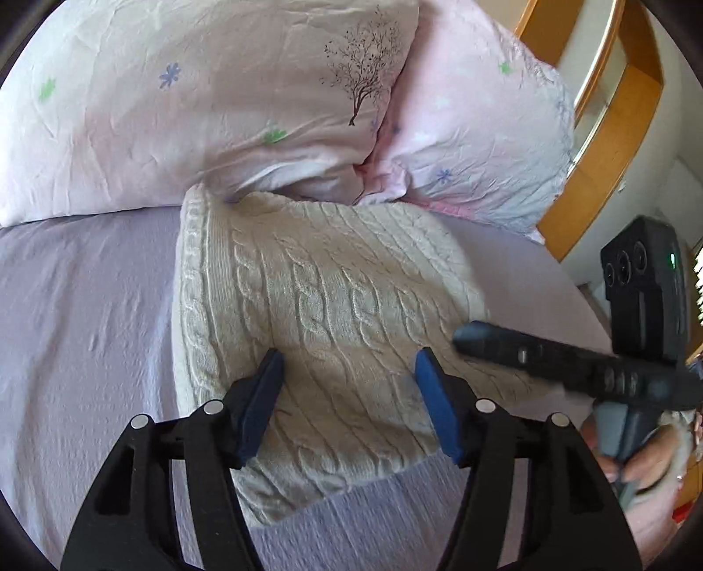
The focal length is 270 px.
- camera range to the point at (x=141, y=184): 17.3 centimeters.
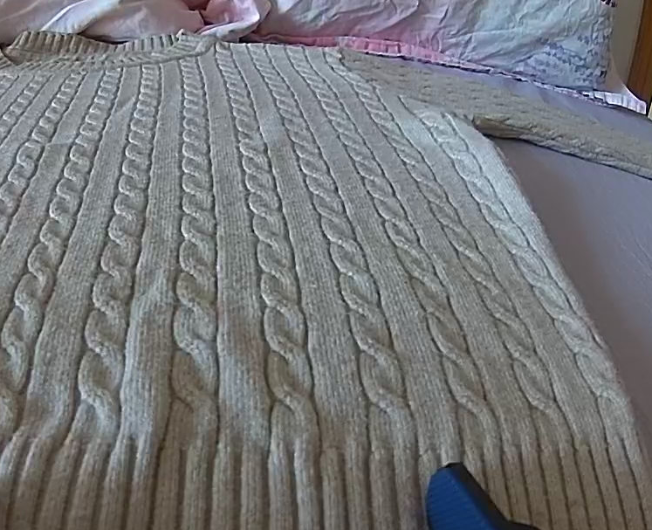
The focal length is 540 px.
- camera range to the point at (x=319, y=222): 20.9 centimeters.
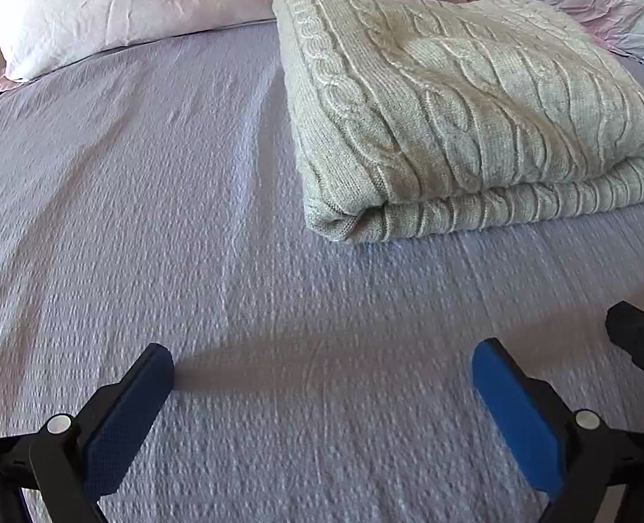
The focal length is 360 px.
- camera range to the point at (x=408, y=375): 10.8 centimeters.
